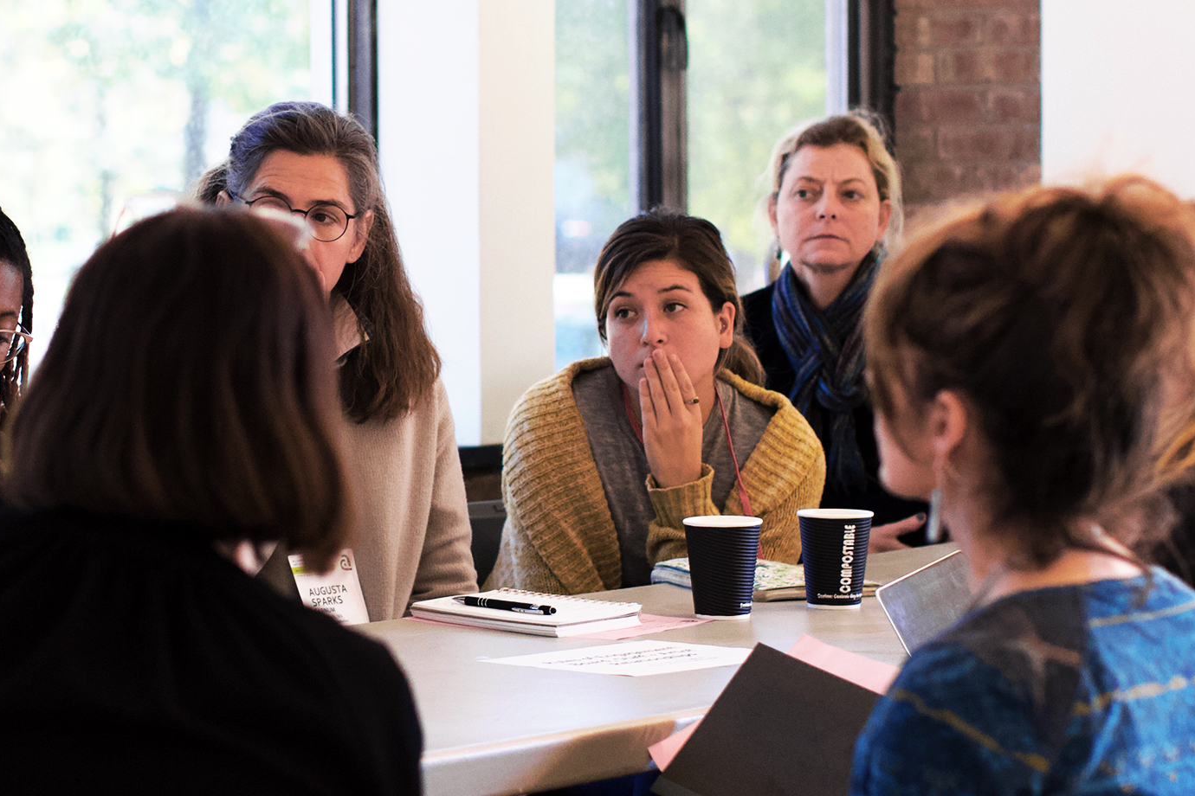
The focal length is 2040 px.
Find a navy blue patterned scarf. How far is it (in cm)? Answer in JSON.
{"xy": [828, 363], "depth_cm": 292.7}
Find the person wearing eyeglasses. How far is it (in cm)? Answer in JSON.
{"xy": [364, 351], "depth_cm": 218.4}
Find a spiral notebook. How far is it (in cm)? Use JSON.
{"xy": [532, 623], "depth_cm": 188.2}
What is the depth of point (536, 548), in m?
2.35
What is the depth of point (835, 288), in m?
3.00
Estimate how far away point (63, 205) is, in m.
3.01
